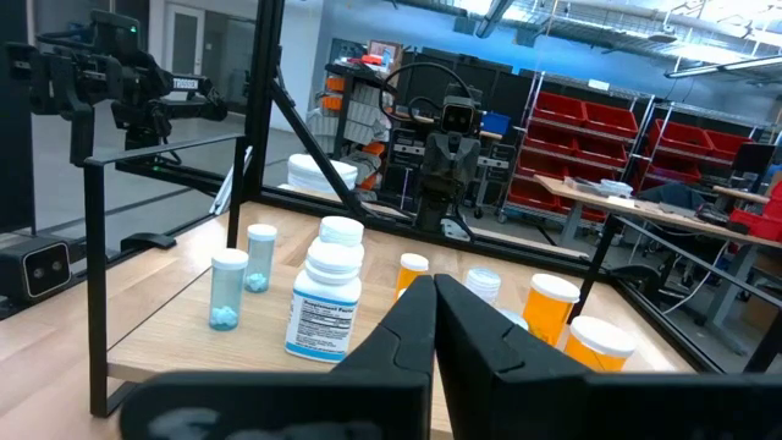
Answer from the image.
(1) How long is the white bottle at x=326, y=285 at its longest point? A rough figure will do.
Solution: 9 cm.
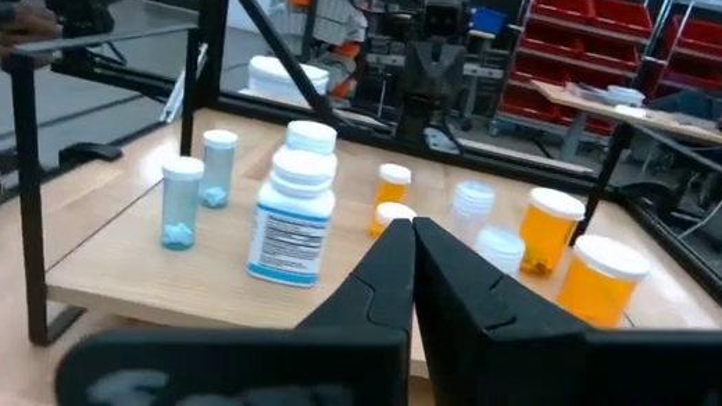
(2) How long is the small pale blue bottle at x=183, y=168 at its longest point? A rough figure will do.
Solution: 7 cm.
